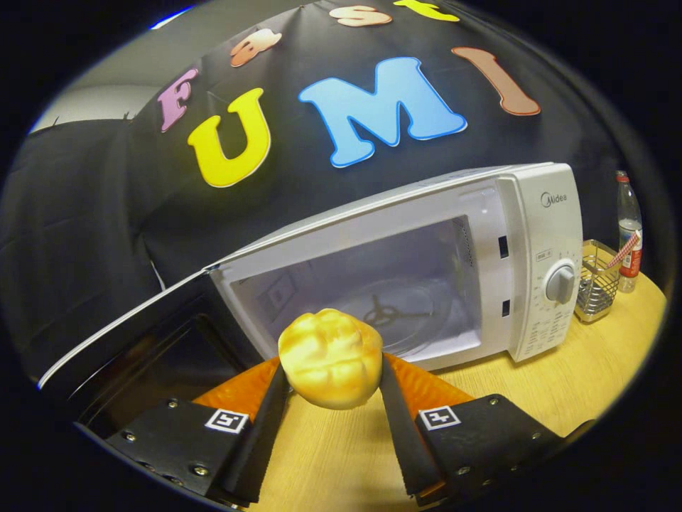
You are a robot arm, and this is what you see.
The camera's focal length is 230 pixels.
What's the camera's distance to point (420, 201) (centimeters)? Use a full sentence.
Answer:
The distance from the camera to point (420, 201) is 18.1 centimetres.
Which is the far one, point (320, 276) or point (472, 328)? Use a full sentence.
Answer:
Of point (320, 276) and point (472, 328), the camera is farther from point (320, 276).
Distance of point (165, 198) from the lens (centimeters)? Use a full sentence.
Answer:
Seen from the camera, point (165, 198) lies at a depth of 62.5 centimetres.
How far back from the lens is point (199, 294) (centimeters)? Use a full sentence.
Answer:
The z-distance from the camera to point (199, 294) is 19.6 centimetres.
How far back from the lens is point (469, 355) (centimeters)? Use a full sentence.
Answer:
The distance from the camera to point (469, 355) is 23.1 centimetres.
